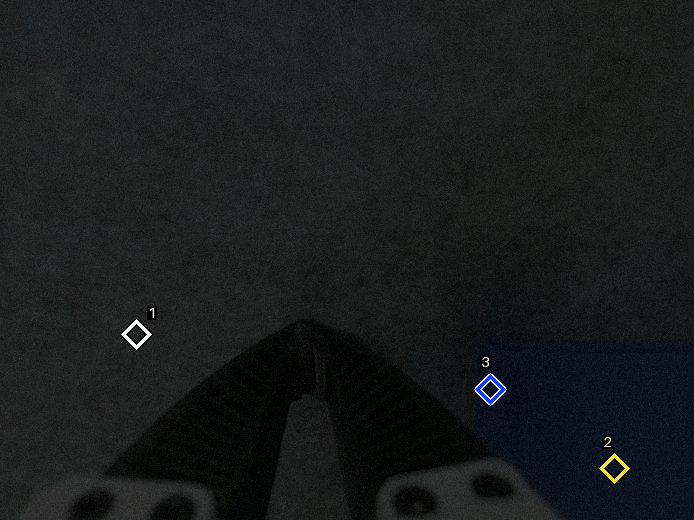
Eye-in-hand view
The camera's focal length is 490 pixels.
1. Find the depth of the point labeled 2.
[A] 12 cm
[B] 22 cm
[A]
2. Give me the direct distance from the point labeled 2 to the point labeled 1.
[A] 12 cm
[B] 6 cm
[A]
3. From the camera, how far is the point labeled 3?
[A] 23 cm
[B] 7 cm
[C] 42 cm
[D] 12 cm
[D]
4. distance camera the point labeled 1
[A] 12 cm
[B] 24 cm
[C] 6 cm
[A]
